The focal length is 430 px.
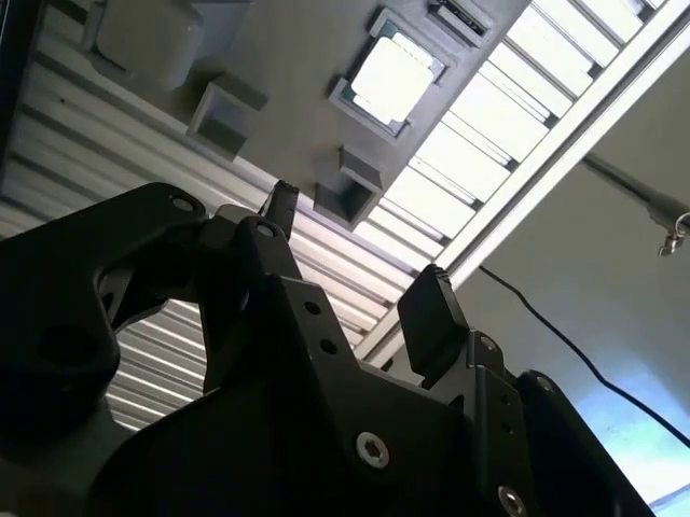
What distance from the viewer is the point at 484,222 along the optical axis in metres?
0.349

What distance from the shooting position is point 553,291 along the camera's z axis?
56.01 inches

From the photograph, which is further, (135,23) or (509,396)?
(135,23)

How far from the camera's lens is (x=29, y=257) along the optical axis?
0.068 m

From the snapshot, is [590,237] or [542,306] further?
[542,306]

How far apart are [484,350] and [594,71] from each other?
10.61 inches

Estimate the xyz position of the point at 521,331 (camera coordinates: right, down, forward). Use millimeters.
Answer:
(633, 264, 1519)

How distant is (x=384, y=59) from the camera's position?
264 millimetres

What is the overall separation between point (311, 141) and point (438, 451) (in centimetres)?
26.1

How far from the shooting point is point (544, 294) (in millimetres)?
1428

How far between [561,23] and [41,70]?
34.6 cm

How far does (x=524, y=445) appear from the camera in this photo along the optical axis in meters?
0.081

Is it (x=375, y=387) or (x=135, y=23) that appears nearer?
(x=375, y=387)

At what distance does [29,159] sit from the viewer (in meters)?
0.316

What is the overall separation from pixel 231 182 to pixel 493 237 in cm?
21.6

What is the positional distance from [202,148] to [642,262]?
1497mm

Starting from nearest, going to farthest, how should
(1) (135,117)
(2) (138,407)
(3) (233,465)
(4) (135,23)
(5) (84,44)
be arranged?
(3) (233,465), (4) (135,23), (5) (84,44), (1) (135,117), (2) (138,407)

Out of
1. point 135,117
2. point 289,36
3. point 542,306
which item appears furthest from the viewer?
point 542,306

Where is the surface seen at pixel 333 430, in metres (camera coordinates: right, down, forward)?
(-0.002, 0.025, 0.061)

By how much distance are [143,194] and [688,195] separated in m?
1.577

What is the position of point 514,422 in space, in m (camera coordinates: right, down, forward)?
(0.035, 0.034, 0.086)

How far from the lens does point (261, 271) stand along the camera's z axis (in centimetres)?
9.3

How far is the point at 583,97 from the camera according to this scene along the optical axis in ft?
0.976
